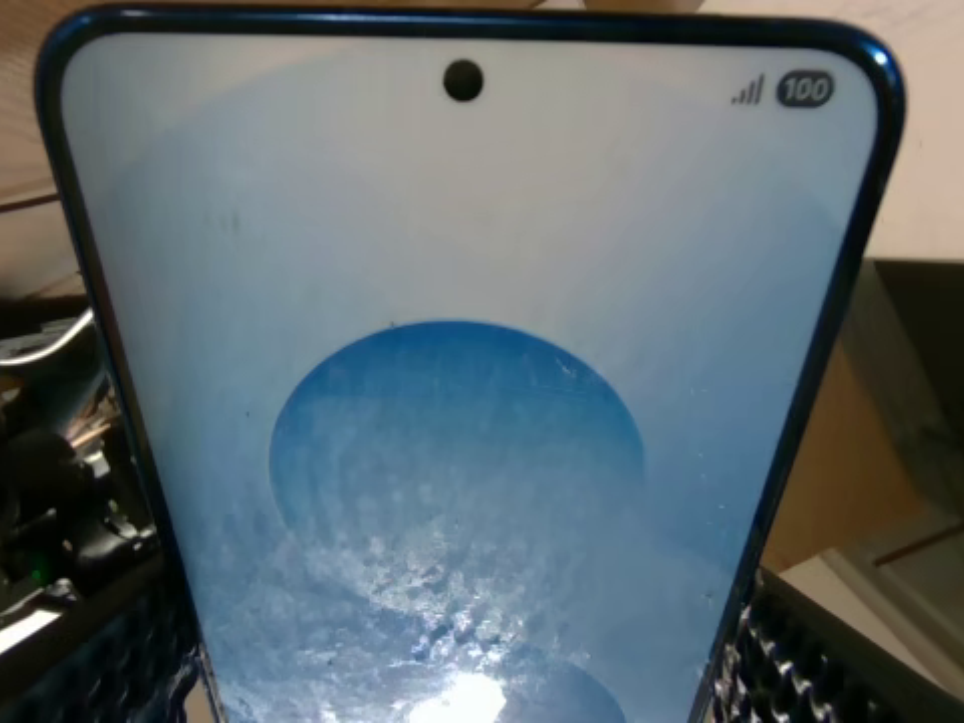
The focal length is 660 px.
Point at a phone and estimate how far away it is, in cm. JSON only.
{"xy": [468, 233], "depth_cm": 6.3}
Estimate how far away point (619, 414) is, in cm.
7.2
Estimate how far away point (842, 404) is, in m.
0.93
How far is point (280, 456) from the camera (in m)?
0.08
